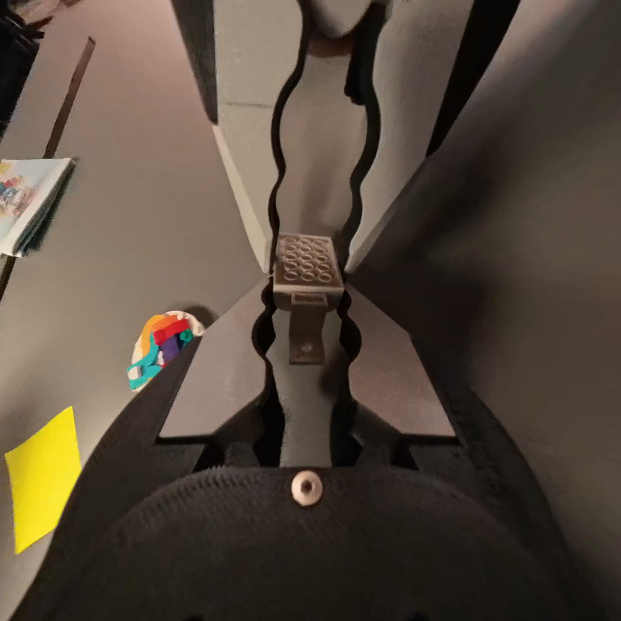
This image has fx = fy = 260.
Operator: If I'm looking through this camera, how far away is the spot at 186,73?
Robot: Depth: 26.9 cm.
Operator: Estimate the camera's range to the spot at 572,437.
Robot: 10.5 cm from the camera.
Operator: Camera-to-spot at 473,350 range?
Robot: The depth is 12.4 cm.
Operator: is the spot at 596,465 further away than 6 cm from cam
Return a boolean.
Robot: true
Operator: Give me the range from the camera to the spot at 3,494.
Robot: It's about 21.6 cm away.
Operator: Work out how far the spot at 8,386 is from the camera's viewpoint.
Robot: I'd estimate 24.9 cm.
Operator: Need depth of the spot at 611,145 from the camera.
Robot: I'd say 12.4 cm.
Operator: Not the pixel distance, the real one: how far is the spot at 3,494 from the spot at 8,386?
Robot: They're about 9.2 cm apart.
